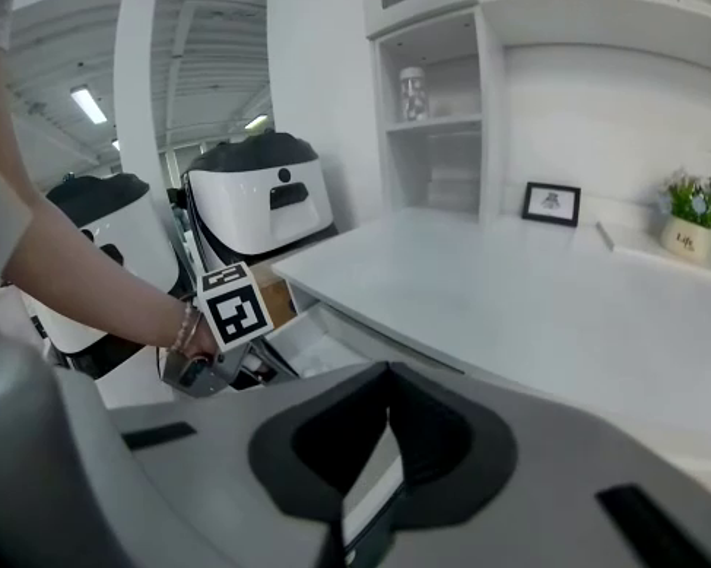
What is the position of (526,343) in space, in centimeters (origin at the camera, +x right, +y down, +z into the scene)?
(16.6, 6.5, 17.8)

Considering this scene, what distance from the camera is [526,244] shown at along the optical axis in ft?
1.146

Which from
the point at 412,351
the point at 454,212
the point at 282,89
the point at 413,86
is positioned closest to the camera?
the point at 412,351

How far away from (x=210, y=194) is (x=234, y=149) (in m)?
0.176

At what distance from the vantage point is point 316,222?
0.919 m

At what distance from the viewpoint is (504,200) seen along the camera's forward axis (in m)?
0.528

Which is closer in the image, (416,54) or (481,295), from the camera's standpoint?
(481,295)

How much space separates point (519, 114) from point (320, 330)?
2.573 feet

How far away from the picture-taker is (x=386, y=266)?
359mm

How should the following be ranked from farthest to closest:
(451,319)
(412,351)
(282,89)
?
(282,89), (412,351), (451,319)

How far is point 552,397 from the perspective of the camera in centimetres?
12.7

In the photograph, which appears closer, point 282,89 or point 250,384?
point 250,384

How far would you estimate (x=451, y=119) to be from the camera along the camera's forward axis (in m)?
0.358

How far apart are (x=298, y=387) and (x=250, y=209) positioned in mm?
770

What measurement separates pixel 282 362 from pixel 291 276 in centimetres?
14.1

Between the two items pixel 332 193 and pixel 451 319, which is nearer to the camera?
pixel 451 319

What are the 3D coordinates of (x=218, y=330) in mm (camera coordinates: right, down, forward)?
(-150, 53, 228)

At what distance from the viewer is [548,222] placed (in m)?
0.426

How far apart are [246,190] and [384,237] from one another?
0.528m

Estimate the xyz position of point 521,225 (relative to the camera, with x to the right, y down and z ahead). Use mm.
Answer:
(411, -138, 435)

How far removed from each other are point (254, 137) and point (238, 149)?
0.253 ft

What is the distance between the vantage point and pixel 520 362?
0.164 meters

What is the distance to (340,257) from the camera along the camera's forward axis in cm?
41.3
